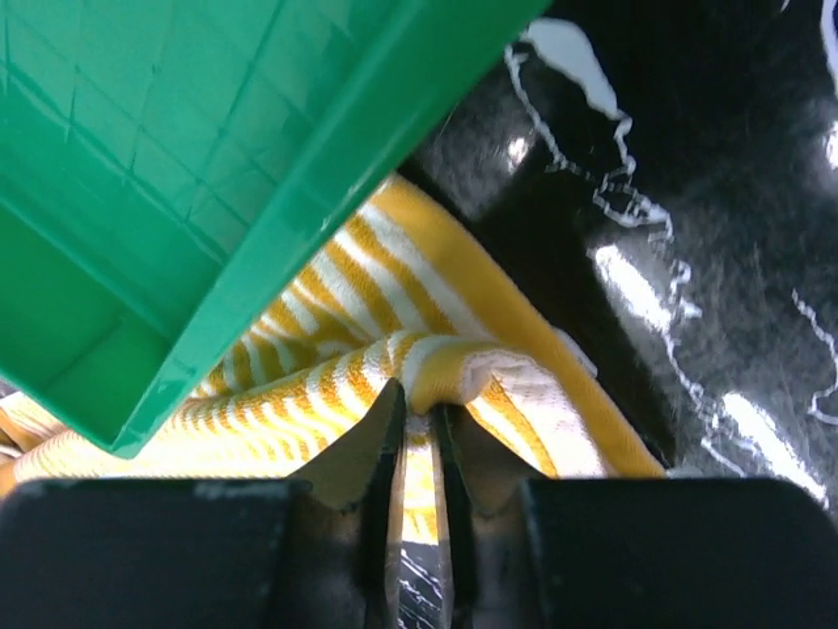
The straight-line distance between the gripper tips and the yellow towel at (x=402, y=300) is 34 mm.
